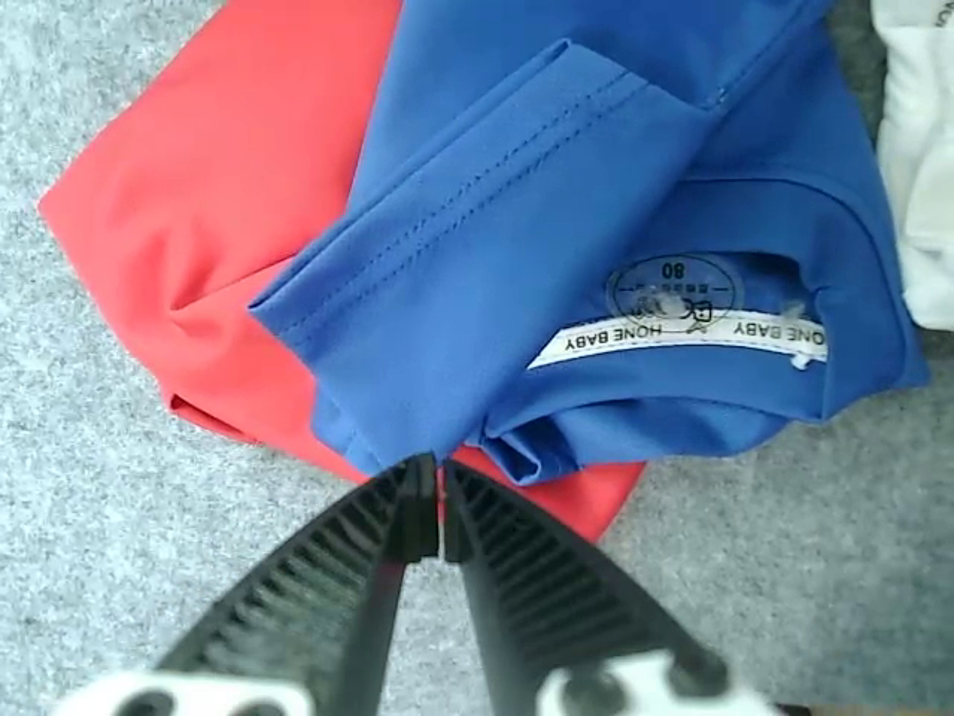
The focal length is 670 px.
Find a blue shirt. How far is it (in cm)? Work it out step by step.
Pixel: (596, 181)
Edges: (315, 242), (892, 242)
Span in pixels = 892 − 315 = 577 px
Physical span ≈ 14.9 cm
Depth = focal length × physical span / span in pixels = 670 × 14.9 / 577 = 17.3 cm
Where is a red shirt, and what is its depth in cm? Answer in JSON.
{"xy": [239, 196], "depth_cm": 19.4}
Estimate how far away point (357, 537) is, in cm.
10.5
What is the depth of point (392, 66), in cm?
16.8
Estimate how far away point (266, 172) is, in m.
0.191
